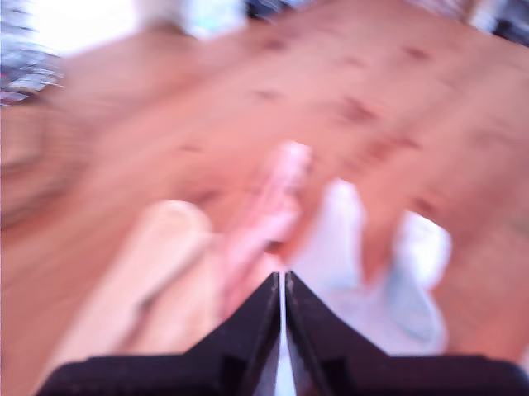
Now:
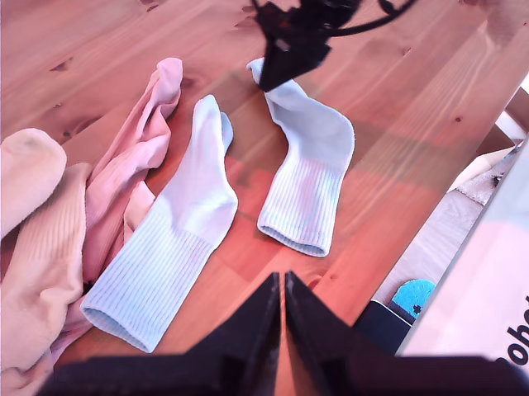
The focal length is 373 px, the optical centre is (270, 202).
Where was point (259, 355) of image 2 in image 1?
on the gripper
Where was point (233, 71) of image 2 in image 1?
[345, 157]
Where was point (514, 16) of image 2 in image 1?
out of view
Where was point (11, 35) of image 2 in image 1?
[148, 118]
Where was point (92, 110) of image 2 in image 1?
[217, 186]
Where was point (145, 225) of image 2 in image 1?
hidden
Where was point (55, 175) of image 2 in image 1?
[194, 243]
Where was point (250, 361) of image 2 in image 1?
on the gripper
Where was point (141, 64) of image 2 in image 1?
[260, 147]
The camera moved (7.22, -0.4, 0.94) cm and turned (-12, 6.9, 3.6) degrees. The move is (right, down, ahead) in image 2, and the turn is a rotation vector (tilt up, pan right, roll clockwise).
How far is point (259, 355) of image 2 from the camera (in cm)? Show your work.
In image 1: it moves with the camera, so can't triangulate
Depth by eye ≈ 8.6 cm
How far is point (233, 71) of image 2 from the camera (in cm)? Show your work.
In image 1: (345, 157)
Lens distortion: small
Without the rotation = (345, 157) rotated by (12, -6.9, -3.6) degrees = (296, 72)
Parallax in x = 296 - 233 = 63 px
Pixels from centre = 296 - 270 = 26 px
Depth = (focal length * move right - pixels from centre * move ahead) / parallax = (373 * 7.22 - 26 * 0.94) / 63 = (2693.06 - 24.44) / 63 = 2668.62 / 63 = 42.4 cm
